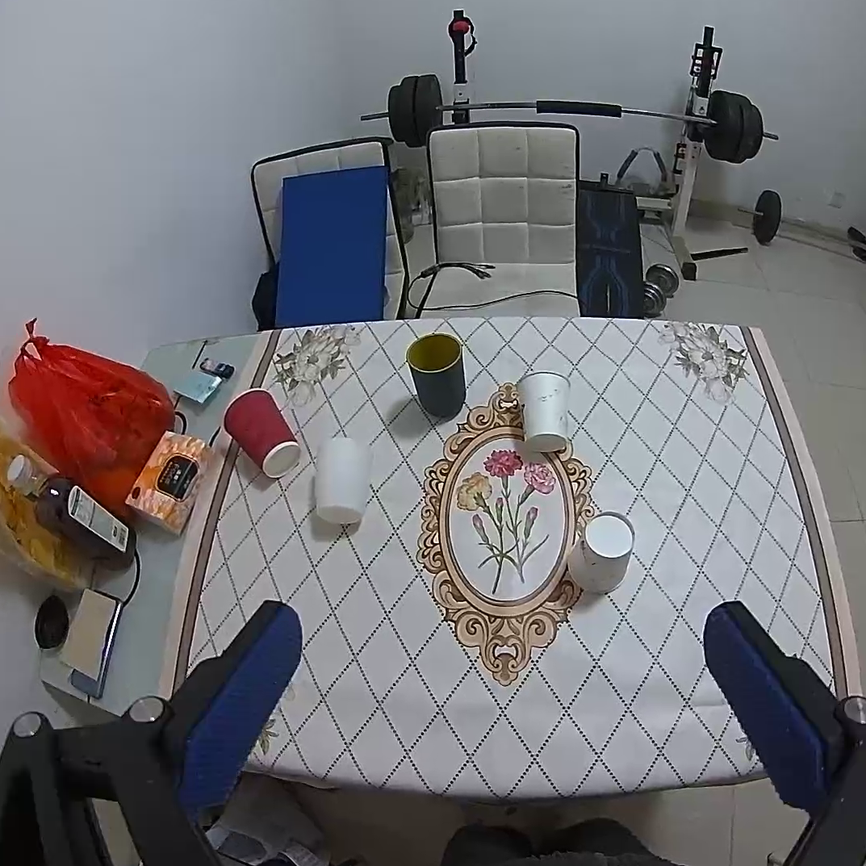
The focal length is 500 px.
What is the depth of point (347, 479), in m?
0.592
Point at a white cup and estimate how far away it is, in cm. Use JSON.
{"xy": [546, 412], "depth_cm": 63.1}
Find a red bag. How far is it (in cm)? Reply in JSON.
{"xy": [85, 403], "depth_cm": 53.8}
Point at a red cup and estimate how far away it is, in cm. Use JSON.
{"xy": [260, 432], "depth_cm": 62.1}
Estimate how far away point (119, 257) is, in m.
0.691
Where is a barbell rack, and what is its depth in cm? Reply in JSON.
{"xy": [577, 108], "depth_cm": 161.2}
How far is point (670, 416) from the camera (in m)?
0.689
